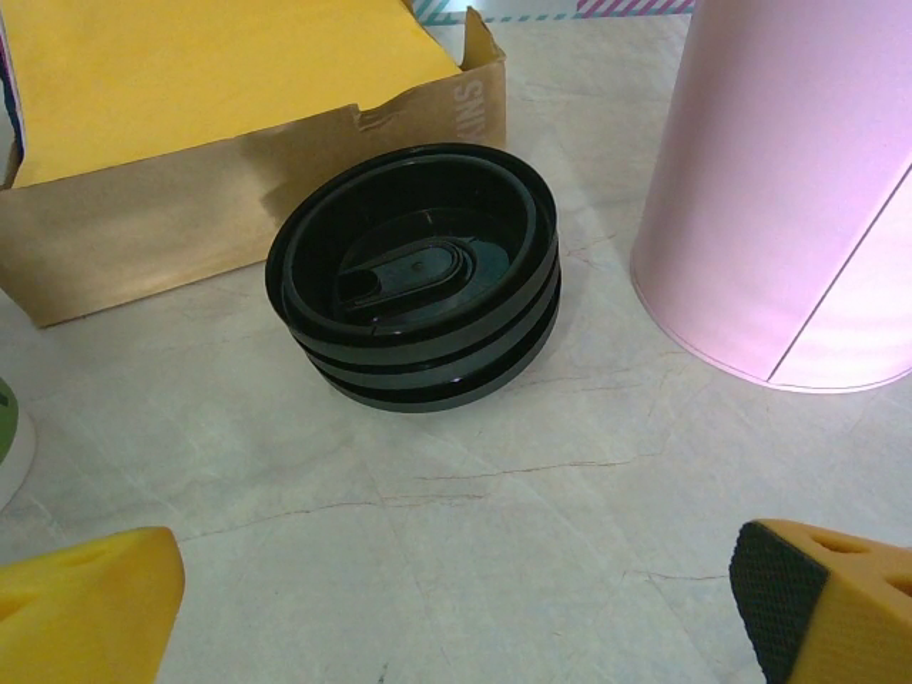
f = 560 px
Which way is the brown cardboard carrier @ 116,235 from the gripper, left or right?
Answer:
left
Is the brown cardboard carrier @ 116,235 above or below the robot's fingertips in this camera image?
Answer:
Above
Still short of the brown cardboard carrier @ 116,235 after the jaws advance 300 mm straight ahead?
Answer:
No
